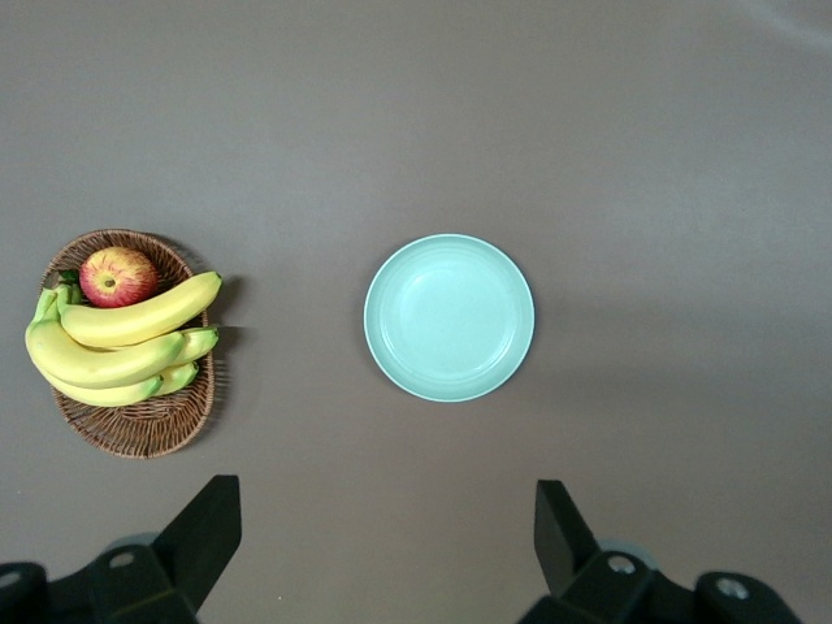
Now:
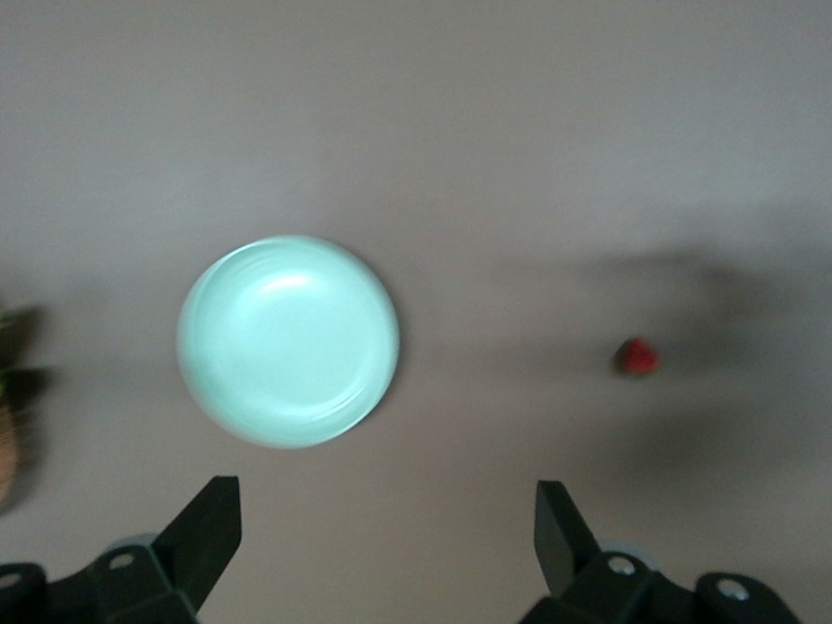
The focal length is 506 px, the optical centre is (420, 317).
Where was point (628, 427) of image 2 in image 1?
[710, 406]
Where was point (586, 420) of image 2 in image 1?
[677, 398]
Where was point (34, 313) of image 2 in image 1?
[239, 282]
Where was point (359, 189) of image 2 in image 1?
[512, 200]
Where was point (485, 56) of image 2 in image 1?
[620, 104]
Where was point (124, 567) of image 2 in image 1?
on the gripper
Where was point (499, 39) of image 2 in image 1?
[632, 92]
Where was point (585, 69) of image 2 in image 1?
[698, 118]
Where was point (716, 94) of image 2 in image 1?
[801, 143]
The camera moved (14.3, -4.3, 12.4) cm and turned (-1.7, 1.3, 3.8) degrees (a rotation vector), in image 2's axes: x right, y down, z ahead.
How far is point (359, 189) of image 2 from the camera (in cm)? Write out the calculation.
Match in image 1: (512, 200)
Lens distortion: small
Without the rotation = (512, 200) rotated by (1.7, -1.3, -3.8) degrees = (492, 179)
Parallax in x = 492 − 359 = 133 px
Pixels from centre = 492 − 420 = 72 px
Depth = (focal length × move right − pixels from centre × move ahead) ÷ parallax = (506 × 14.3 − 72 × 12.4) ÷ 133 = (7235.8 − 892.8) ÷ 133 = 6343 ÷ 133 = 47.7 cm
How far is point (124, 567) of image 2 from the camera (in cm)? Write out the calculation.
Match in image 1: it moves with the camera, so can't triangulate
Depth ≈ 10.1 cm
